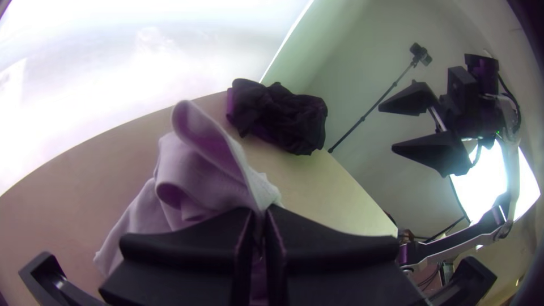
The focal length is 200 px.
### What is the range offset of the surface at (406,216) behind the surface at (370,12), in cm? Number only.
51.0

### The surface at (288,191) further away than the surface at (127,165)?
yep

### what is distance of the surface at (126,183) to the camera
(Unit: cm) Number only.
26.5

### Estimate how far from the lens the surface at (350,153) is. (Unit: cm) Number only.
177.2

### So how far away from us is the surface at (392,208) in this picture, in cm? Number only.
170.1

